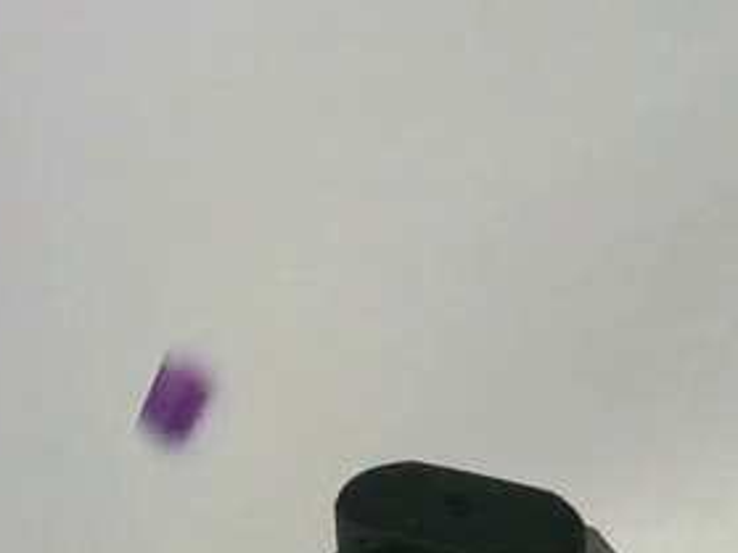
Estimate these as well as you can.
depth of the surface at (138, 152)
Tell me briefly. The distance between the lens and the surface at (138, 152) is 53.0 centimeters.
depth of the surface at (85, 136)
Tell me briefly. The distance between the lens and the surface at (85, 136) is 56.0 centimeters.
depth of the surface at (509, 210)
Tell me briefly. The distance between the lens and the surface at (509, 210) is 38.1 centimeters.
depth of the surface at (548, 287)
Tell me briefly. The distance between the lens and the surface at (548, 287) is 36.5 centimeters.
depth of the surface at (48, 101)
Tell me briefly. The distance between the lens and the surface at (48, 101) is 58.5 centimeters.
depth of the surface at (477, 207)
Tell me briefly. The distance between the lens and the surface at (477, 207) is 39.1 centimeters.
